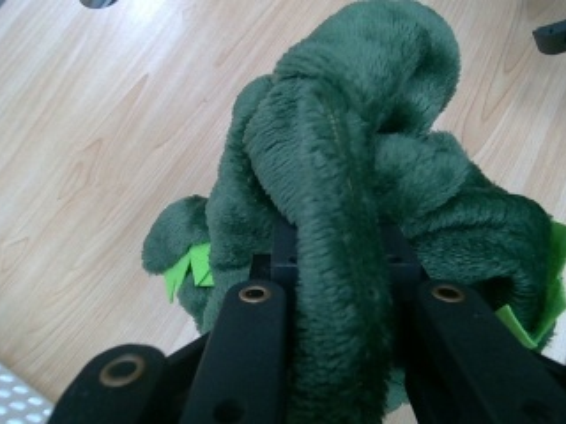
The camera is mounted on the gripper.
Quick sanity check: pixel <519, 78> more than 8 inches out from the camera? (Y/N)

Y

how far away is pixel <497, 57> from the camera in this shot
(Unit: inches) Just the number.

12.2

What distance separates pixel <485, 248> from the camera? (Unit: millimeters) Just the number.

99

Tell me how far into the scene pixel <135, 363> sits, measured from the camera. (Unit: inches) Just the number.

2.4

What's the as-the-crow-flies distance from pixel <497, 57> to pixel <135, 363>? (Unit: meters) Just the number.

0.355

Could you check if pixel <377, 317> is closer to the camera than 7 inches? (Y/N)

Y

